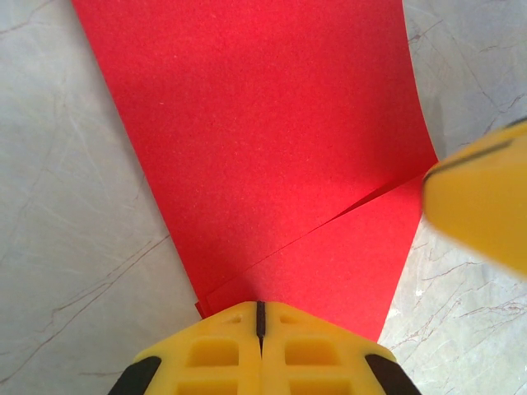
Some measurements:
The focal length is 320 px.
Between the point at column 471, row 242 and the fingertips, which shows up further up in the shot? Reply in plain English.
In the shot, the point at column 471, row 242 appears further up.

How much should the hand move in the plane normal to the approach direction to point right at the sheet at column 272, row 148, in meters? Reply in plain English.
Just 0.003 meters right and 0.045 meters up.

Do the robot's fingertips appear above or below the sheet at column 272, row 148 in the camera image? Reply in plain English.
In the camera image, the robot's fingertips are below the sheet at column 272, row 148.

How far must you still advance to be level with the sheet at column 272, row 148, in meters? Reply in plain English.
0.019 meters more.

